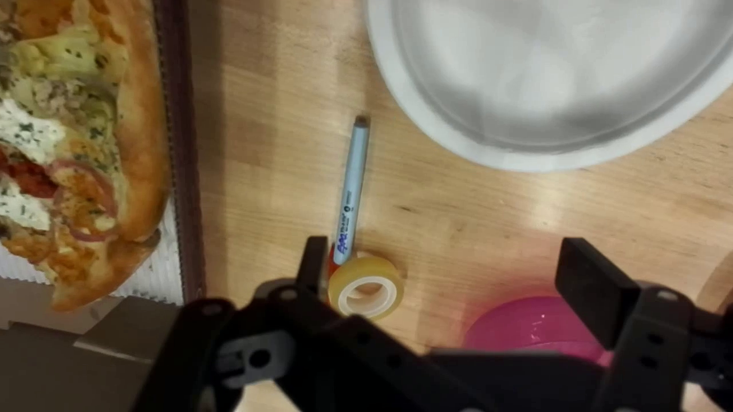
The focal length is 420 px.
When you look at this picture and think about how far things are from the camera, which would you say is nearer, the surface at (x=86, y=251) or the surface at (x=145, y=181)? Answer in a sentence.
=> The surface at (x=145, y=181) is closer.
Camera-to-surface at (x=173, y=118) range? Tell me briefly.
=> 7.1 inches or so.
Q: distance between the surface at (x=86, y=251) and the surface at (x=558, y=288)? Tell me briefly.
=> approx 10.3 inches
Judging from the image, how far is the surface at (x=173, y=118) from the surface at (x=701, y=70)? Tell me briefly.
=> Around 8.5 inches.
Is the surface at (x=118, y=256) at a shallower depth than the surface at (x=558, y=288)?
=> No.
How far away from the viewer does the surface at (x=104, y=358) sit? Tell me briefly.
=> About 11.0 inches.
